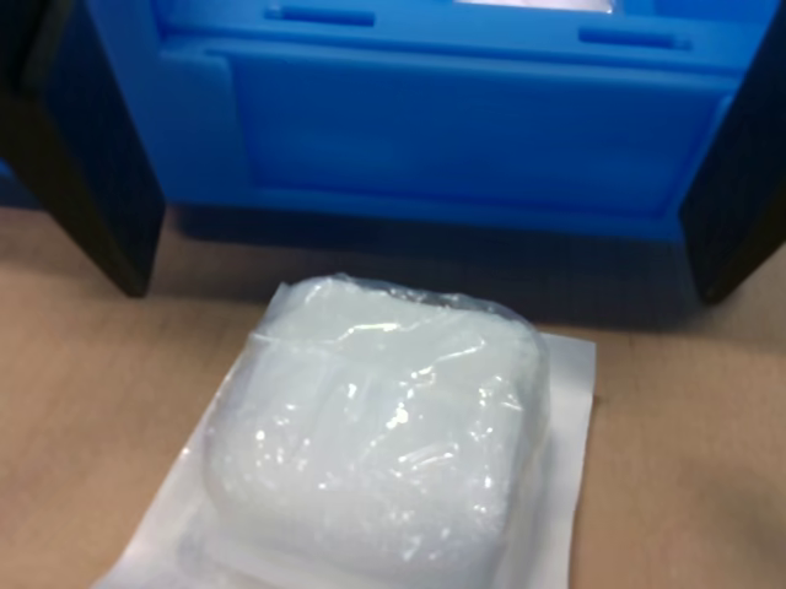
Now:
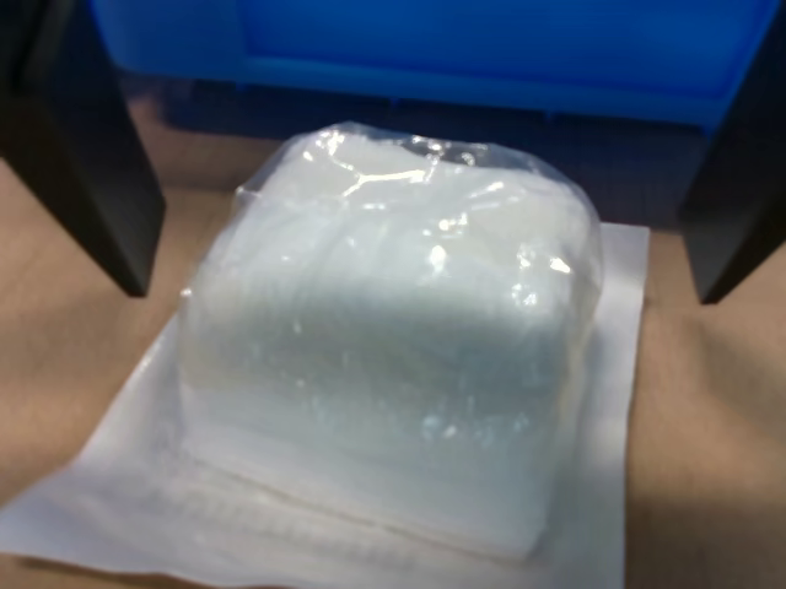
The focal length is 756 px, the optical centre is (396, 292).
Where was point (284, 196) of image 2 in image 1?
[288, 345]
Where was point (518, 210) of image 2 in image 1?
[479, 355]
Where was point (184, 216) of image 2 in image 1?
[200, 326]
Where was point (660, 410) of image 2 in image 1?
[603, 506]
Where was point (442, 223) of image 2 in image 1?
[415, 374]
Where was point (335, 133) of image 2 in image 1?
[330, 283]
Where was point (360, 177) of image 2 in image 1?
[350, 325]
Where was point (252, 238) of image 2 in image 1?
[262, 387]
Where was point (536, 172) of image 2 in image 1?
[494, 315]
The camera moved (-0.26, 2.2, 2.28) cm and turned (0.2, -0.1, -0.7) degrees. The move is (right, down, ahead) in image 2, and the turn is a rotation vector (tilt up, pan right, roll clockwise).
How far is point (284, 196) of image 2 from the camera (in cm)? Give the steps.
Same point in image 1: (288, 345)
Lens distortion: small
With the camera's turn undone = (288, 345) rotated by (-0.2, 0.1, 0.7) degrees = (289, 346)
Shift in y = 346 - 196 = 150 px
Pixels from centre = 346 - 292 = 54 px
Depth = (focal length × move down - pixels from centre × move ahead) / shift = (756 × 2.2 - 54 × 2.28) / 150 = (1663.2 - 123.12) / 150 = 1540.08 / 150 = 10.3 cm
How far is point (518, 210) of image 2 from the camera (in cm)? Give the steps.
Same point in image 1: (479, 355)
Lens distortion: small
With the camera's turn undone = (479, 355) rotated by (-0.2, 0.1, 0.7) degrees = (480, 359)
Shift in y = 359 - 210 = 149 px
Pixels from centre = 359 - 292 = 67 px
Depth = (focal length × move down - pixels from centre × move ahead) / shift = (756 × 2.2 - 67 × 2.28) / 149 = (1663.2 - 152.76) / 149 = 1510.44 / 149 = 10.1 cm
